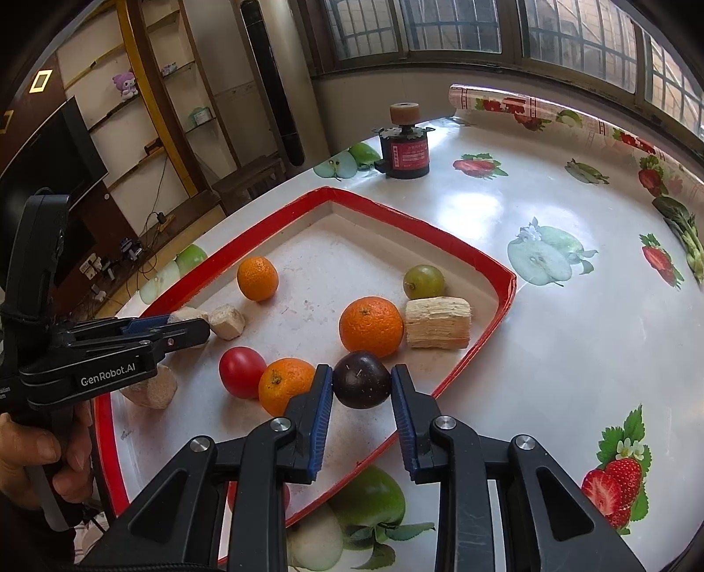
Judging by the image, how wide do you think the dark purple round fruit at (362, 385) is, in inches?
1.0 in or so.
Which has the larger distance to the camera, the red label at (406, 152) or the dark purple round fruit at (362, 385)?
Farther: the red label
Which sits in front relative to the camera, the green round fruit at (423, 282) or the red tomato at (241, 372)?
The red tomato sits closer.
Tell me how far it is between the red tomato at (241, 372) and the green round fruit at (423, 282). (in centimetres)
Just about 12.0 cm.
